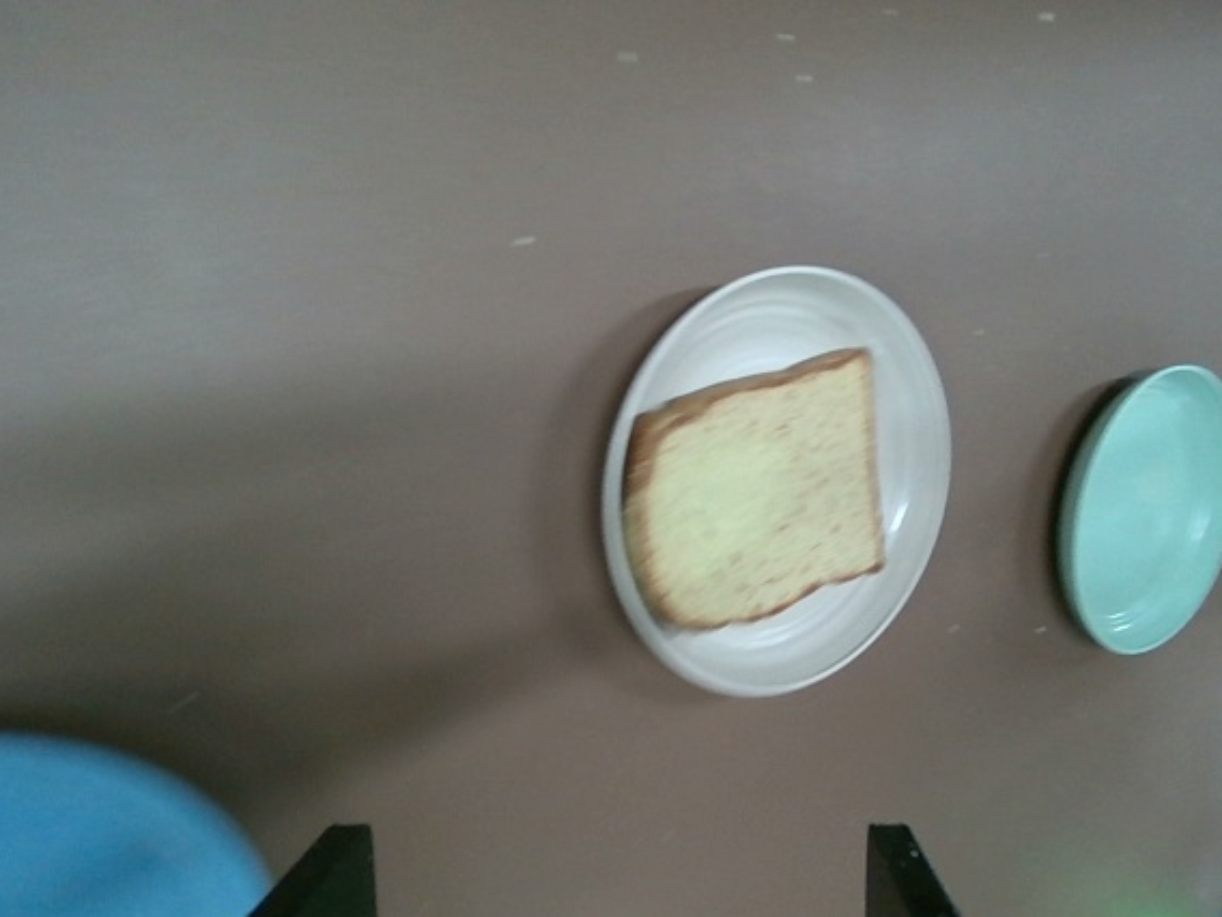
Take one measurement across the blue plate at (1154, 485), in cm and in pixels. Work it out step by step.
Real span ~ 19.6 cm
Edge pixels: (1114, 651), (1185, 367)
Apparent span = sqrt((1185 - 1114)**2 + (651 - 367)**2) = 293 px
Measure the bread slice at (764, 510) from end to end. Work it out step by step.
Real span ~ 11.1 cm
Edge pixels: (728, 381), (791, 603)
Apparent span = sqrt((791 - 728)**2 + (603 - 381)**2) = 231 px
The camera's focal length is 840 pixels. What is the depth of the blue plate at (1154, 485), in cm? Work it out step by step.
Distance = focal length * real span / apparent span = 840 * 19.6 / 293 = 56.2 cm
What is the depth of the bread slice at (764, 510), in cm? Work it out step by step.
Distance = focal length * real span / apparent span = 840 * 11.1 / 231 = 40.4 cm
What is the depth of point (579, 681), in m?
0.376
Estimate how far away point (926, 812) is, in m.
0.527
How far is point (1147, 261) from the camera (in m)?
0.545
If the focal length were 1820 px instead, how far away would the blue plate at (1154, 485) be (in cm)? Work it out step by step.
Distance = focal length * real span / apparent span = 1820 * 19.6 / 293 = 121.7 cm
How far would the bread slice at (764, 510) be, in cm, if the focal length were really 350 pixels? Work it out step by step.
Distance = focal length * real span / apparent span = 350 * 11.1 / 231 = 16.8 cm
